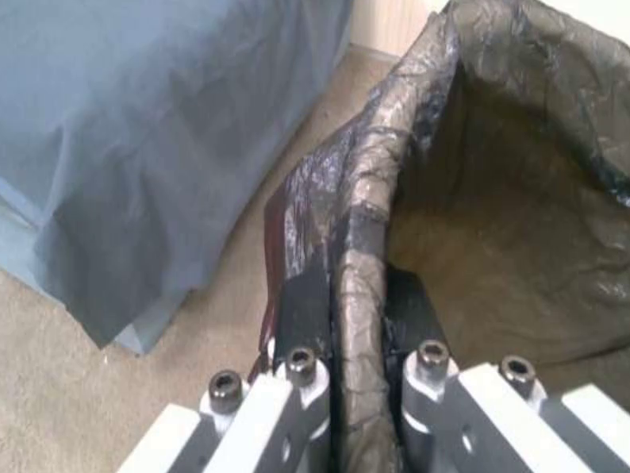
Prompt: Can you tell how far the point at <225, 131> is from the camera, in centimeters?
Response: 43.3 cm

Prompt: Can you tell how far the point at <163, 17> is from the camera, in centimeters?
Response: 38.0 cm

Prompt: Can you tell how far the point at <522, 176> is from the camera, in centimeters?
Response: 19.1 cm

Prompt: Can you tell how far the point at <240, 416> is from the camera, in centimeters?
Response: 8.0 cm

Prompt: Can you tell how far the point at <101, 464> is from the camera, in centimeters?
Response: 44.5 cm

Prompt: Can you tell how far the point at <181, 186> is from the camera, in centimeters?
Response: 38.2 cm

